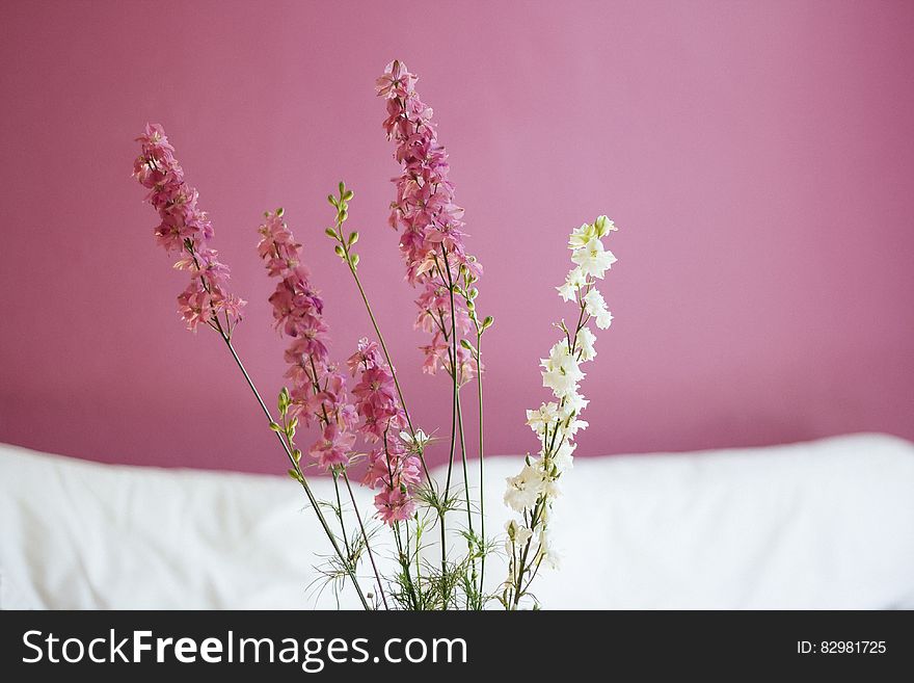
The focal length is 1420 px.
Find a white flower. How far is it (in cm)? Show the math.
Position in the image: (561, 370)
Endpoints: (558, 342), (563, 395)
Size in pixels = √((563 - 558)² + (395 - 342)²) = 53 px
True size ≈ 3.4 cm
Depth = focal length · true size / size in pixels = 1420 · 3.4 / 53 = 91.1 cm
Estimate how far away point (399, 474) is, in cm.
88.3
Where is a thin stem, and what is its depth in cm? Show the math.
Position in the image: (299, 475)
Endpoints: (224, 336), (370, 608)
Size in pixels = √((370 - 224)² + (608 - 336)²) = 309 px
True size ≈ 18.9 cm
Depth = focal length · true size / size in pixels = 1420 · 18.9 / 309 = 86.9 cm
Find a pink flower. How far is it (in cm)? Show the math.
Position in the image: (427, 216)
Endpoints: (399, 63), (461, 382)
Size in pixels = √((461 - 399)² + (382 - 63)²) = 325 px
True size ≈ 20.3 cm
Depth = focal length · true size / size in pixels = 1420 · 20.3 / 325 = 88.7 cm
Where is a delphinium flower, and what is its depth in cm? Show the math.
Position in the image: (212, 290)
Endpoints: (141, 136), (366, 606)
Size in pixels = √((366 - 141)² + (606 - 136)²) = 521 px
True size ≈ 32.5 cm
Depth = focal length · true size / size in pixels = 1420 · 32.5 / 521 = 88.6 cm
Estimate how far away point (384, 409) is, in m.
0.87
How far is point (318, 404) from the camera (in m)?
0.85
